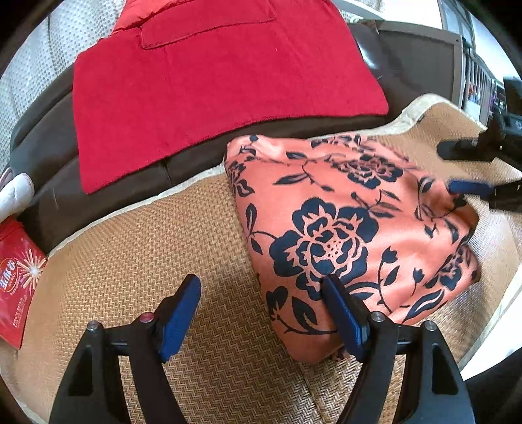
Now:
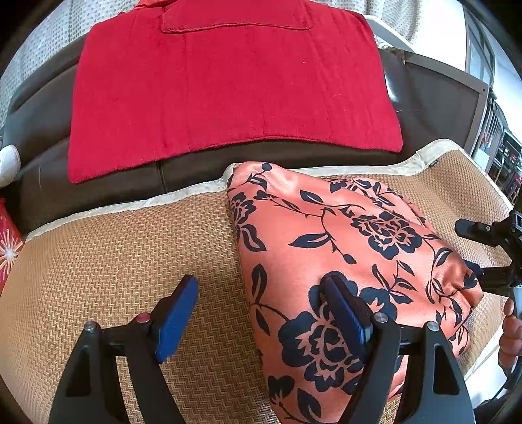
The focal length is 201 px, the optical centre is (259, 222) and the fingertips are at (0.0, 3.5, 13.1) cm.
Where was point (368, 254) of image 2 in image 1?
[347, 185]
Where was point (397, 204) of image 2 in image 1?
[378, 148]
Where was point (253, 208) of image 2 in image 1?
[244, 167]
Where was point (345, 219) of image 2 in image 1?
[325, 164]
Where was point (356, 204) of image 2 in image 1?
[337, 153]
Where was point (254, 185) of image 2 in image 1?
[245, 154]
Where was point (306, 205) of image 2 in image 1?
[290, 161]
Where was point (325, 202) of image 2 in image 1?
[308, 157]
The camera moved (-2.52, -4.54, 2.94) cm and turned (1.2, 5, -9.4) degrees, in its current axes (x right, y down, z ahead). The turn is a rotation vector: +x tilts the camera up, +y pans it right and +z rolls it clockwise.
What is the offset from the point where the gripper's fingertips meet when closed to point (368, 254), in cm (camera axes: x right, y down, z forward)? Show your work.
Match in image 1: (347, 185)
Lens distortion: too large to triangulate
Depth by eye ≈ 15.7 cm
Right of the camera ≈ 9.6 cm
Down from the camera ≈ 2.8 cm
From the fingertips = (right, down, depth) - fingertips = (9.6, 2.8, 15.7) - (0.0, 3.5, 13.1) = (9.6, -0.7, 2.6) cm
Is that point where the fingertips would close? no
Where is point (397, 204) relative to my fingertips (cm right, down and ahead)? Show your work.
Match in image 1: (378, 148)
Lens distortion: too large to triangulate
Depth by eye ≈ 23.5 cm
Right of the camera ≈ 19.6 cm
Down from the camera ≈ -2.6 cm
From the fingertips = (right, down, depth) - fingertips = (19.6, -2.6, 23.5) - (0.0, 3.5, 13.1) = (19.6, -6.1, 10.4) cm
Is that point where the fingertips would close? no
